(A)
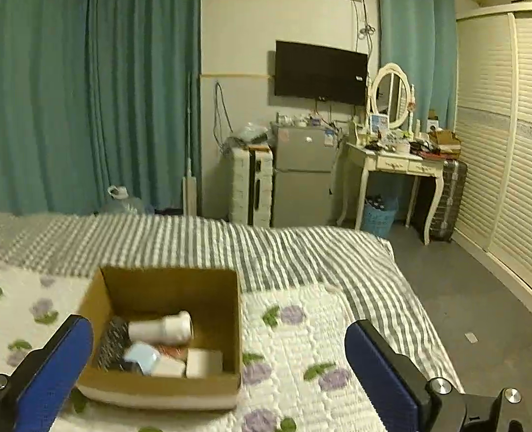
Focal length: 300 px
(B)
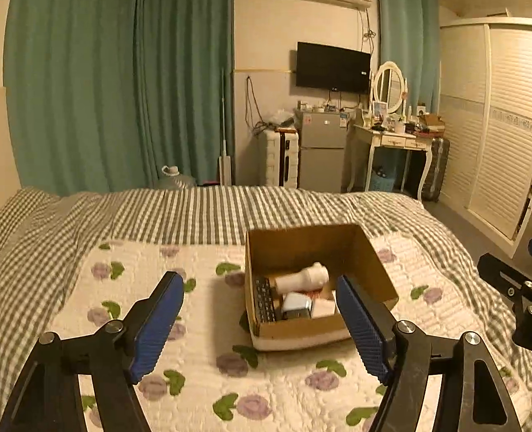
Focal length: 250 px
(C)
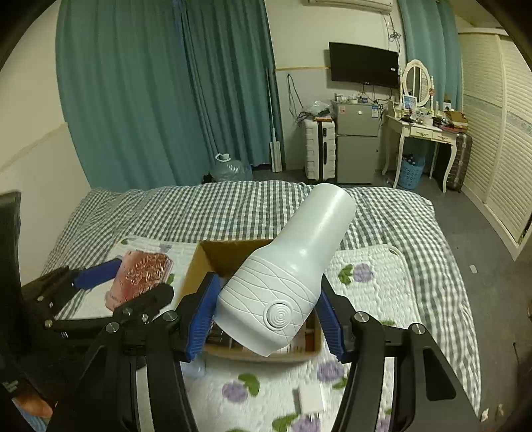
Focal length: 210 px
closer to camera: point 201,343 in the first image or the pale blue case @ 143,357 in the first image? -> the pale blue case @ 143,357 in the first image
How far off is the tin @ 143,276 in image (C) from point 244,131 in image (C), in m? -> 2.2 m
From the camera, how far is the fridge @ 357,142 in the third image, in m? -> 1.7 m
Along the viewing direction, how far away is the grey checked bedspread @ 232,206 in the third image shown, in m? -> 0.6 m
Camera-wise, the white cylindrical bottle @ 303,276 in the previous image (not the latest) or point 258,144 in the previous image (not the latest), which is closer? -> the white cylindrical bottle @ 303,276 in the previous image (not the latest)
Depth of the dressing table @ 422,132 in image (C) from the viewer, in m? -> 1.4 m
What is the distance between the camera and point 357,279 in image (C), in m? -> 0.4 m
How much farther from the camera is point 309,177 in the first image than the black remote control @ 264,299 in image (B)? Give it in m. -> 1.8 m
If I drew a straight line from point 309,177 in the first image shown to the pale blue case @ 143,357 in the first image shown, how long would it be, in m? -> 2.0 m
